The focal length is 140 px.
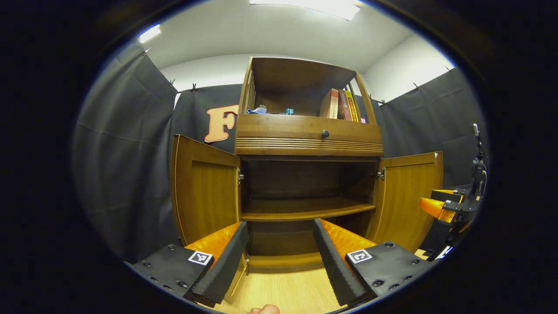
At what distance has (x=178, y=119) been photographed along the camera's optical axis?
0.86m

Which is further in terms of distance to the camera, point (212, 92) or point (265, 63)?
point (212, 92)

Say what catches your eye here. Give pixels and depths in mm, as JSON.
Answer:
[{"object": "round knob", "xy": [324, 134], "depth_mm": 421}, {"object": "wooden shoe cabinet", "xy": [305, 139], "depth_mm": 430}]

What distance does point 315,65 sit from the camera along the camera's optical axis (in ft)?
1.92

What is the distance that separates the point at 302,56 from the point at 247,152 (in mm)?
2518

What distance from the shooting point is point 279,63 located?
23.21 inches

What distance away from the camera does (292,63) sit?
59.0 cm

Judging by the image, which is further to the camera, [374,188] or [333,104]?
[333,104]

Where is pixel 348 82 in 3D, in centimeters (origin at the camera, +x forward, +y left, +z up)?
(68.2, -45.0, 55.9)

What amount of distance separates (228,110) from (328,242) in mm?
1091

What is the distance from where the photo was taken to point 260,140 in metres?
0.42

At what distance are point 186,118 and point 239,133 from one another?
838mm

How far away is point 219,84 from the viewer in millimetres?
1095

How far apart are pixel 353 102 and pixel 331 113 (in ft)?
0.59

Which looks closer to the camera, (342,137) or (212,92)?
(342,137)

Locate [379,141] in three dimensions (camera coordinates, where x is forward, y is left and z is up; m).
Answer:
(0.454, -0.408, 0.083)

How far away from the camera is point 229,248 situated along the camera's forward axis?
0.294 feet

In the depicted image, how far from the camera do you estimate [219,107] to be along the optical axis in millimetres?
970
